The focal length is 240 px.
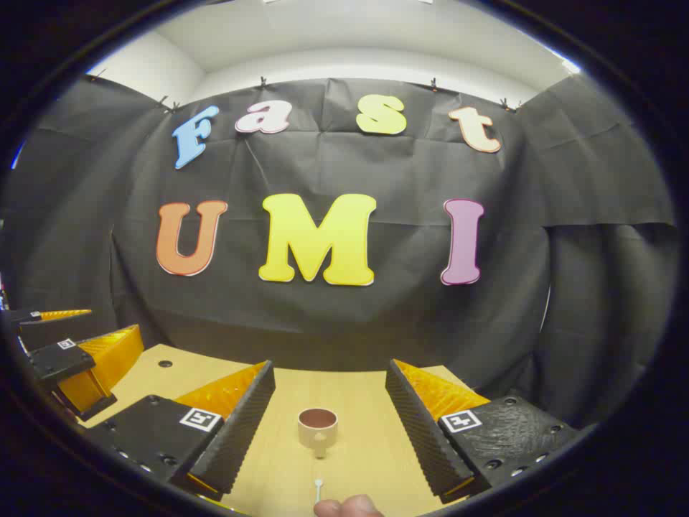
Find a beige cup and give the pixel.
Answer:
(318, 428)

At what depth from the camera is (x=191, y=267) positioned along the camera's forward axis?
2.286 ft

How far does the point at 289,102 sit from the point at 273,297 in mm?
918

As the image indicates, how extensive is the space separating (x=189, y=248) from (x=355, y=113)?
33.72 inches

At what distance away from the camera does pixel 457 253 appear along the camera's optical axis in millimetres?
746

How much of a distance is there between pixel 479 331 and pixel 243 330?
854 mm

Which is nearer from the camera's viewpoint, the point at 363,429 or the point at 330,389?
the point at 363,429

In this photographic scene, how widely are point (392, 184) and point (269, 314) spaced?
64.2cm

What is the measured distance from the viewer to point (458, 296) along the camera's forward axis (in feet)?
2.44

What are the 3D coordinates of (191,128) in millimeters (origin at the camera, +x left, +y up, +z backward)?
(653, 691, -737)

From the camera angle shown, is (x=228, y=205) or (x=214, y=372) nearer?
(x=214, y=372)

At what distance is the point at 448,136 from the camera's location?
31.11 inches

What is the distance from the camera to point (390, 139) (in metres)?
0.78

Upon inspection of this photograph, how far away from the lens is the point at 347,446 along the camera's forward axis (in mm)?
332

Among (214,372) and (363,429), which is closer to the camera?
(363,429)

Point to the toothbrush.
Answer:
(318, 485)

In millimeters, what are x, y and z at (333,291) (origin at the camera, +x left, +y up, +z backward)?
(34, -117, -734)

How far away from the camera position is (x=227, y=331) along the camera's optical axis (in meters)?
0.70

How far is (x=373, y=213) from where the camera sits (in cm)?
75.8

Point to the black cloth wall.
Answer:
[333, 317]
